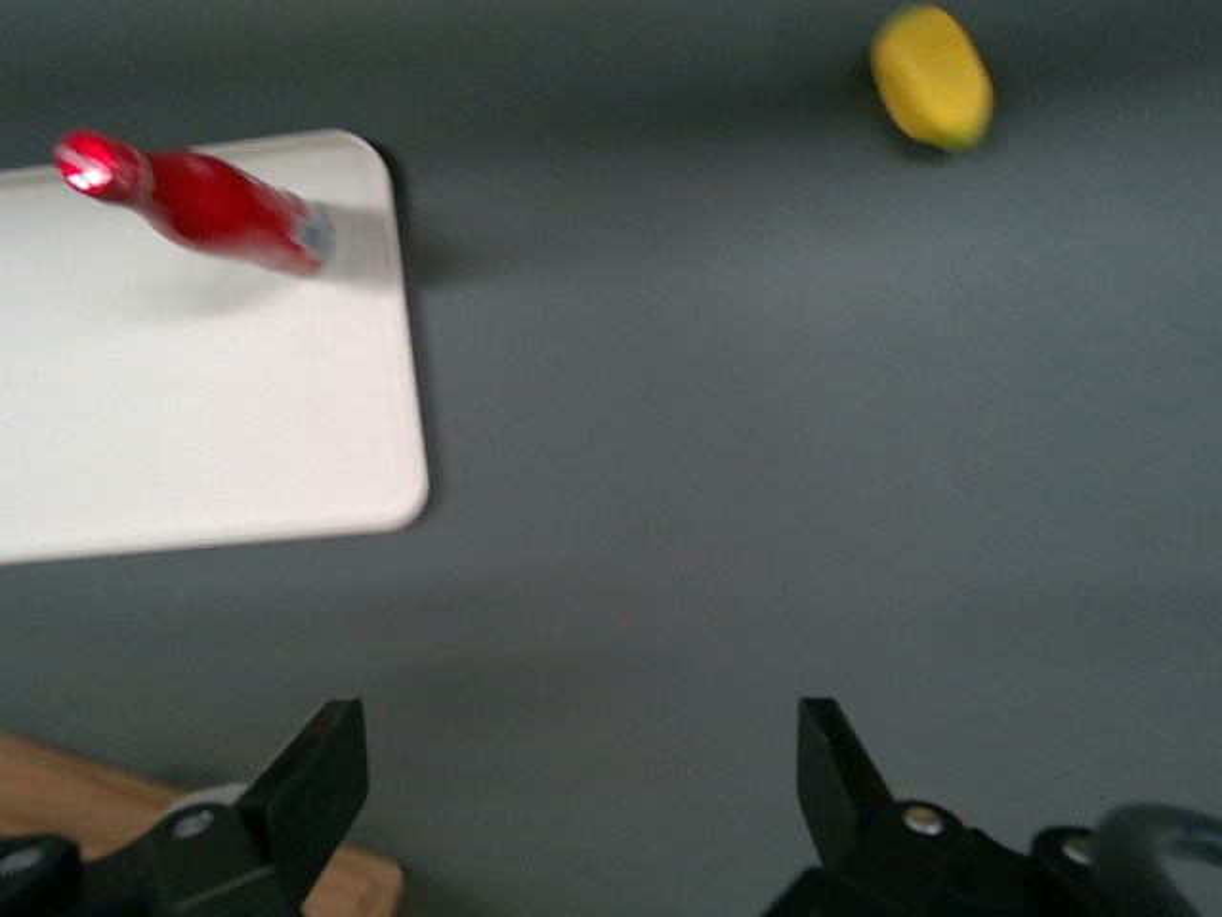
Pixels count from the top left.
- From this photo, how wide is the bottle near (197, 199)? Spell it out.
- five centimetres
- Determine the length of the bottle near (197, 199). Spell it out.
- seventeen centimetres
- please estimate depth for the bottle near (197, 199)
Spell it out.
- thirty-eight centimetres
